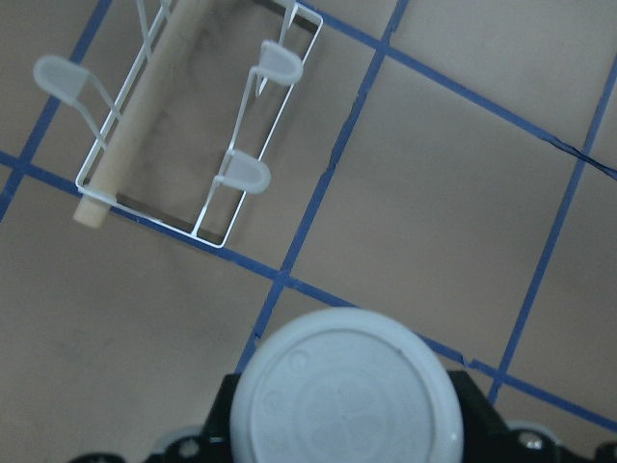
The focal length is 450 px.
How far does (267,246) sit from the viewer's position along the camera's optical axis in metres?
0.41

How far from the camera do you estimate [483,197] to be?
0.45m

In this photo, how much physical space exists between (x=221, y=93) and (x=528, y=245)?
13.41 inches

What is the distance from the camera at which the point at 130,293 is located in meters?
0.39

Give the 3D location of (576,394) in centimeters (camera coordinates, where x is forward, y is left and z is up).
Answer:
(46.7, -28.0, -16.9)

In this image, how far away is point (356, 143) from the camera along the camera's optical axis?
428 mm

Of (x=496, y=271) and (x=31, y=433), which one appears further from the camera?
(x=496, y=271)

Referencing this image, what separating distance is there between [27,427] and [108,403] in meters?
0.07

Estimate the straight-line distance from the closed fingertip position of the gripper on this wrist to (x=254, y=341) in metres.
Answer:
0.26

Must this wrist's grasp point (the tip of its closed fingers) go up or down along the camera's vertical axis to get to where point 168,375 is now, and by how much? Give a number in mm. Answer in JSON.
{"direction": "down", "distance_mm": 67}

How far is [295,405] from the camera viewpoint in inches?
4.92

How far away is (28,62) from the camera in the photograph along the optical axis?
0.38m

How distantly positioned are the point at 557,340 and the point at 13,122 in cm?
55.3

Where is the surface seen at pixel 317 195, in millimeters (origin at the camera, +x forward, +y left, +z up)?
(420, -7, 35)

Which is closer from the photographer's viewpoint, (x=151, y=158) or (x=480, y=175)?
(x=151, y=158)

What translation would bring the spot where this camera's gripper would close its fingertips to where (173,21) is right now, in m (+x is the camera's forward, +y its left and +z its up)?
(0.070, 0.083, 0.167)

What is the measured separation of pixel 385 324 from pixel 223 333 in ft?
0.97

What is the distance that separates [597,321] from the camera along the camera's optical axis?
0.47 meters

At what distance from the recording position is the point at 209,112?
40.2 cm

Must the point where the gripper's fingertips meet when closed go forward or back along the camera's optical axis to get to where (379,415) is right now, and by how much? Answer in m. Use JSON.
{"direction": "back", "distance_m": 0.037}

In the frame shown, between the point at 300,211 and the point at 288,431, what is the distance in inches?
11.95

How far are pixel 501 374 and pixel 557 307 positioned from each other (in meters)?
0.09

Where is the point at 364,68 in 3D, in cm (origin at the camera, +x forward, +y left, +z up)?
(43.1, -5.3, 15.9)

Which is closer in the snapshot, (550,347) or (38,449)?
(38,449)

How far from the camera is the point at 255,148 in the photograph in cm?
40.9
